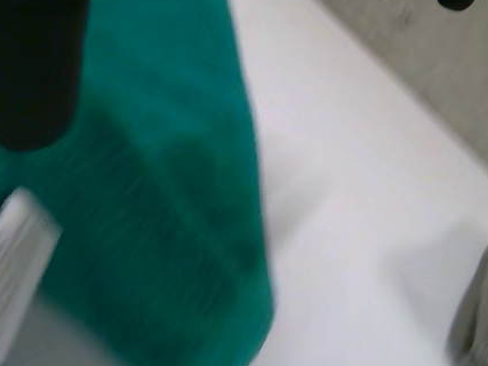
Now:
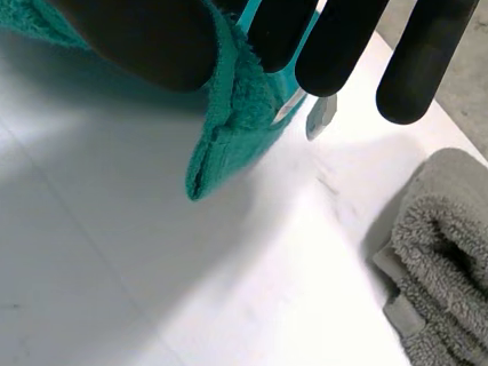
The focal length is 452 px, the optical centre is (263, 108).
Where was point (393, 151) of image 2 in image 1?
[459, 243]
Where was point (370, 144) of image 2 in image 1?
[439, 241]
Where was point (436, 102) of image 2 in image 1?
out of view
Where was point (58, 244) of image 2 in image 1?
out of view
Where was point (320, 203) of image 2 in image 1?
[408, 313]
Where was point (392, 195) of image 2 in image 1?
[464, 290]
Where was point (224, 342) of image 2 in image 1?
out of view
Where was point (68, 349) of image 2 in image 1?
out of view
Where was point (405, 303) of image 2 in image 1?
out of view
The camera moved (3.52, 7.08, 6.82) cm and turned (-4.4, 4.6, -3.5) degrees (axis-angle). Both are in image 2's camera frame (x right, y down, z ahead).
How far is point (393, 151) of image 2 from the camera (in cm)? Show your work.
Match in image 1: (459, 243)
Lens distortion: small
Corrected for the turn = (459, 243) rotated by (4.4, -4.6, 3.5) degrees = (407, 213)
Disparity in y = 213 - 151 = 62 px
Pixels from centre = 213 - 108 = 105 px
Depth = (focal length * move down - pixels from centre * move ahead) / disparity = (452 * 7.08 - 105 * 6.82) / 62 = (3200.16 - 716.1) / 62 = 2484.06 / 62 = 40.1 cm
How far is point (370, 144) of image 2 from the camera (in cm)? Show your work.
Match in image 1: (439, 241)
Lens distortion: small
Corrected for the turn = (439, 241) rotated by (4.4, -4.6, 3.5) degrees = (388, 210)
Disparity in y = 210 - 144 = 66 px
Pixels from centre = 210 - 108 = 102 px
Depth = (focal length * move down - pixels from centre * move ahead) / disparity = (452 * 7.08 - 102 * 6.82) / 66 = (3200.16 - 695.64) / 66 = 2504.52 / 66 = 37.9 cm
